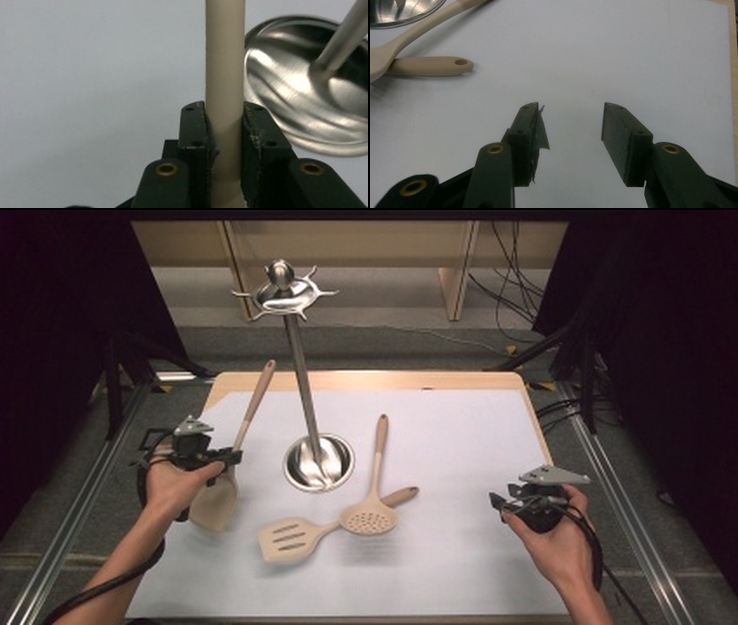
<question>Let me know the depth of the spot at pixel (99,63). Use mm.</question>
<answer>235 millimetres</answer>
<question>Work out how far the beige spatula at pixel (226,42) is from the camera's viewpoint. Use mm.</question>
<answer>88 millimetres</answer>
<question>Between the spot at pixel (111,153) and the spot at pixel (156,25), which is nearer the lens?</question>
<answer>The spot at pixel (111,153)</answer>
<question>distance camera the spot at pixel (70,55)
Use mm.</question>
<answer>239 millimetres</answer>
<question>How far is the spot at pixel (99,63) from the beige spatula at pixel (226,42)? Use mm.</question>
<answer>169 millimetres</answer>
